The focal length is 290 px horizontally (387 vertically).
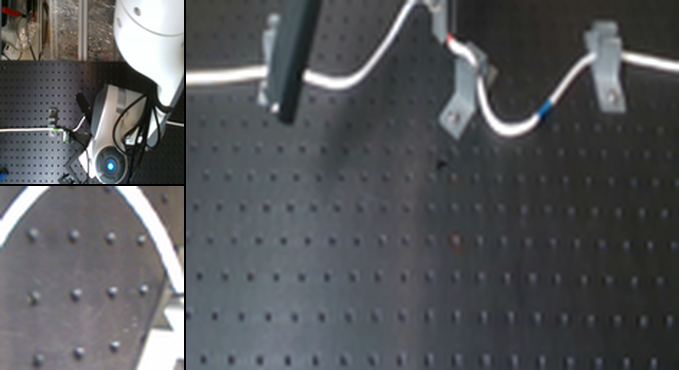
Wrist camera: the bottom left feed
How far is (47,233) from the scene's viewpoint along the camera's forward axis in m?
0.152

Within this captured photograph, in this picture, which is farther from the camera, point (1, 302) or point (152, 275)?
point (152, 275)

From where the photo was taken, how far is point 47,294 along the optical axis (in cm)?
15.0

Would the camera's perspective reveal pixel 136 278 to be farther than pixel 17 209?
Yes

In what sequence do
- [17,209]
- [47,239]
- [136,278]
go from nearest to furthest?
[17,209]
[47,239]
[136,278]

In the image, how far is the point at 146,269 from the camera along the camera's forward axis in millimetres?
187

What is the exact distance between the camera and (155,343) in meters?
0.183

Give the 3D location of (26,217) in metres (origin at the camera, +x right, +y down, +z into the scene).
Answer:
(-0.034, -0.023, 0.146)

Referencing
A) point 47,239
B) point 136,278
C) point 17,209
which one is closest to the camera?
point 17,209

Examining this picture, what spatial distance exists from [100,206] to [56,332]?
0.062 meters

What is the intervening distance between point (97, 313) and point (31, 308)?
0.040 metres

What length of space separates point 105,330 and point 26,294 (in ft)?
0.166

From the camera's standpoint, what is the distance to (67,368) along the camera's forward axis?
0.503ft

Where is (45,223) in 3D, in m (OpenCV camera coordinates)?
(-0.025, -0.022, 0.151)

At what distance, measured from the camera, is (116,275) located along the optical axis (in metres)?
0.173

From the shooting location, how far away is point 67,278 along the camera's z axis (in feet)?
0.513

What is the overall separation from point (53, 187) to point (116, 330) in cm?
7.3

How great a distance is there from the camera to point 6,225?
0.428 ft

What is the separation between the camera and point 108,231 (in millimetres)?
172

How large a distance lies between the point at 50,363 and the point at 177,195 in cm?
13.0

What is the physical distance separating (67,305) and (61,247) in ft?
0.077

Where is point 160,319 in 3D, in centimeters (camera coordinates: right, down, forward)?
(4.5, 2.0, 18.4)

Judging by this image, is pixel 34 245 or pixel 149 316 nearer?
pixel 34 245
